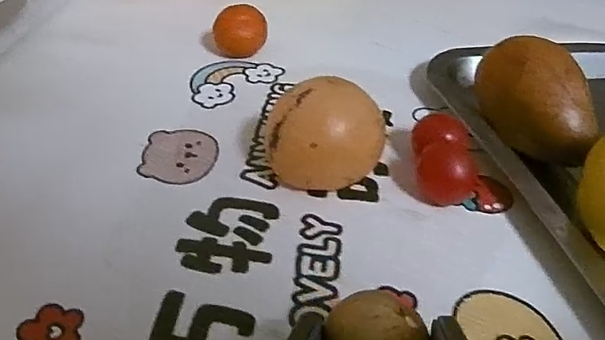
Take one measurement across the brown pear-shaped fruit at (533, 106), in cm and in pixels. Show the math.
Real span ~ 5.0 cm
Opposite edges: (497, 134), (582, 70)
Span in the image = sqrt((582 - 497)**2 + (134 - 70)**2) = 106 px
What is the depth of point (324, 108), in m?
0.218
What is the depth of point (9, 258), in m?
0.174
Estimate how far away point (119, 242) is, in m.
0.192
